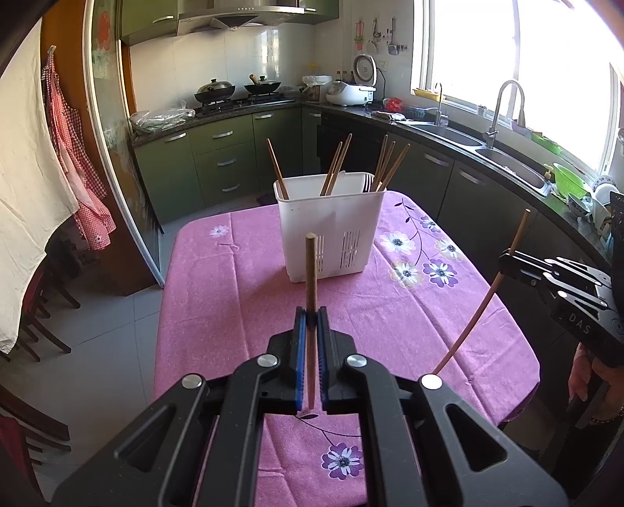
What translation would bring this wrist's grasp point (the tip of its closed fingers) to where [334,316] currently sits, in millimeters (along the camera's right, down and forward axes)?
(36, 54, 212)

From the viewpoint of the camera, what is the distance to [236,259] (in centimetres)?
43.0

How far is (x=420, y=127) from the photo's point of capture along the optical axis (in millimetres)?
1077

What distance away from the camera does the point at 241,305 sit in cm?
35.6

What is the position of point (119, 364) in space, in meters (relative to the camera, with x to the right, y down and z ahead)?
(-1.016, 0.584, 0.881)

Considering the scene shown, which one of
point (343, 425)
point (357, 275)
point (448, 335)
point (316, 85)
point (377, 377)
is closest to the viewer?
point (377, 377)

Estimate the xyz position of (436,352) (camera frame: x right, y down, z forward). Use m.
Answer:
(0.181, 0.138, 0.289)

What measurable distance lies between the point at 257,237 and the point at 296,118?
5.106ft

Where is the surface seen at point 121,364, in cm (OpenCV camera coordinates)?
(-100.7, 58.2, 88.4)

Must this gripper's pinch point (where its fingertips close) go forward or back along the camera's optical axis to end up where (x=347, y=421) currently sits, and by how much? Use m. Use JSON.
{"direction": "forward", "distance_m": 0.101}

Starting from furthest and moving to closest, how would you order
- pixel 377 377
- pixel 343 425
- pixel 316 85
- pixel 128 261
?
pixel 316 85 → pixel 128 261 → pixel 343 425 → pixel 377 377

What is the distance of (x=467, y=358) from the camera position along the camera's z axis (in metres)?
0.274

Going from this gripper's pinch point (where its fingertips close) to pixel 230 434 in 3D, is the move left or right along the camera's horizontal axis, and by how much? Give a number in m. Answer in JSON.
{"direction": "left", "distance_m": 0.020}

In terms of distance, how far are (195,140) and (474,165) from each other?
5.332 feet

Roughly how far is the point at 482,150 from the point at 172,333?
1.325m

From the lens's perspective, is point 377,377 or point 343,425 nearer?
point 377,377

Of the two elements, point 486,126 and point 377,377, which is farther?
point 486,126

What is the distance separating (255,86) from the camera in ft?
4.908

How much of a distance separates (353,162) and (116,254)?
4.875 ft

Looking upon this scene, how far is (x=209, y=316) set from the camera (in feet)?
1.115

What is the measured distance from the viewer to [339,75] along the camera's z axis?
1.638m

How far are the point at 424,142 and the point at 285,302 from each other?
0.928 metres

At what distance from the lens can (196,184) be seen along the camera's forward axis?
5.220 ft

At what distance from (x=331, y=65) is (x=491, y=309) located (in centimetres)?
227.4

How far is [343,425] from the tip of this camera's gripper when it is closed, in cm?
19.4

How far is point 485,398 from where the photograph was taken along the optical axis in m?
0.223

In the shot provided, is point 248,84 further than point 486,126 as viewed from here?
Yes
